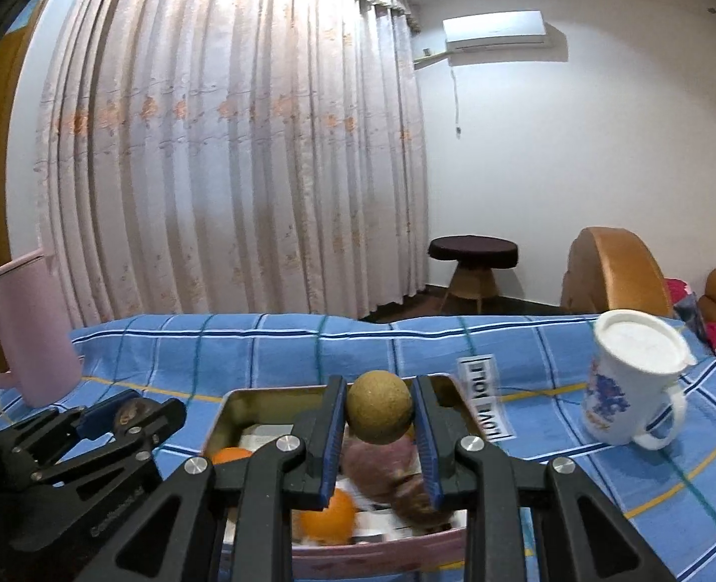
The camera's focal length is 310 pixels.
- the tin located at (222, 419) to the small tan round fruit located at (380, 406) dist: 7.1 inches
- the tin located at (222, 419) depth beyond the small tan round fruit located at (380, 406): 4.7 inches
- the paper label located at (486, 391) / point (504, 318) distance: 3.5 inches
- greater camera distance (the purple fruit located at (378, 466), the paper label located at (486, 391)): the paper label
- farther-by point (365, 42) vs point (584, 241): 16.9 inches
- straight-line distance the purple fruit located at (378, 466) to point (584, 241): 58.9 inches
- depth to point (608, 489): 5.4 inches
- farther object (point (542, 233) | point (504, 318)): point (542, 233)
